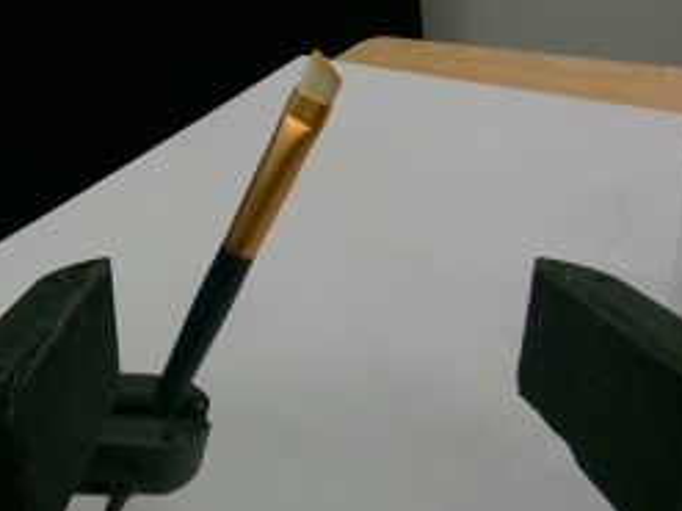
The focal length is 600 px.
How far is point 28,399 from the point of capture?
6.7 centimetres

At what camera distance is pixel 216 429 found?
0.877ft

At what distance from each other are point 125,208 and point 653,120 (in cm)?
35.4

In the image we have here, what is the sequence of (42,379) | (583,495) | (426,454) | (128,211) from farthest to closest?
(128,211)
(426,454)
(583,495)
(42,379)

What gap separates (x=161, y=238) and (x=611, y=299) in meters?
0.345

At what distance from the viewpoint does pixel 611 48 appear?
1411 millimetres

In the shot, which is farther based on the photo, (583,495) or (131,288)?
(131,288)

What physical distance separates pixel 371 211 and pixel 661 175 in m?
0.156

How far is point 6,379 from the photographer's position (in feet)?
0.210

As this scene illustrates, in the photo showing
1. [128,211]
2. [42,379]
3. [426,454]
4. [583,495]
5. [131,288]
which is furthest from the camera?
[128,211]

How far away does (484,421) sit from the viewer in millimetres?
248

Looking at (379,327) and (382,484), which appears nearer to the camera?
(382,484)

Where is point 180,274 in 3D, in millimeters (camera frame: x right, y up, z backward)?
(-99, -12, -361)

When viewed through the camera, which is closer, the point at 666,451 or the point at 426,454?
the point at 666,451

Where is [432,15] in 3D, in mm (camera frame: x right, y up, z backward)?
(233, 631, -1619)

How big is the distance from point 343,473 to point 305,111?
177mm

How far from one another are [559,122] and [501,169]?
59mm

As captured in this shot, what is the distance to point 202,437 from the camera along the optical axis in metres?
0.150

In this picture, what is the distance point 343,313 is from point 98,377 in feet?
0.734

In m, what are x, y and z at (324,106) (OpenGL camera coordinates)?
(-0.003, 0.025, -0.102)

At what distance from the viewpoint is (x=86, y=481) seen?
141mm

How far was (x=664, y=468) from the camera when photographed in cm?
7.7

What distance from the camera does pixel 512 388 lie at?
0.259 m
